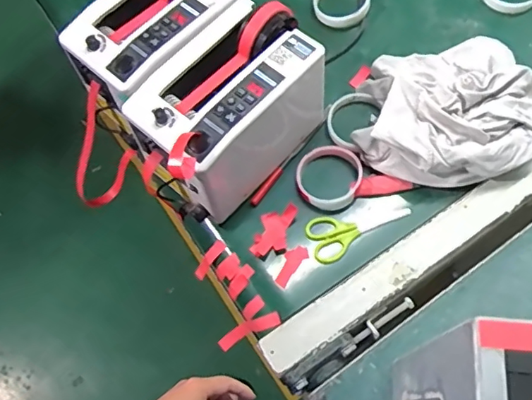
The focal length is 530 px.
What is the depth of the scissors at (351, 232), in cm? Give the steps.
Edge pixels: (314, 247), (410, 211)
Actual size parallel to the image plane: about 12.8 cm
Size in the image = sqrt((410 - 314)^2 + (247 - 211)^2) = 103 px
Depth = focal length * actual size / size in the image = 530 * 12.8 / 103 = 65.9 cm
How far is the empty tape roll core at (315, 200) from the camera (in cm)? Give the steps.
Edge pixels: (295, 177), (363, 177)
Actual size parallel to the image plane: about 8.7 cm
Size in the image = 363 - 295 = 68 px
Depth = focal length * actual size / size in the image = 530 * 8.7 / 68 = 67.8 cm
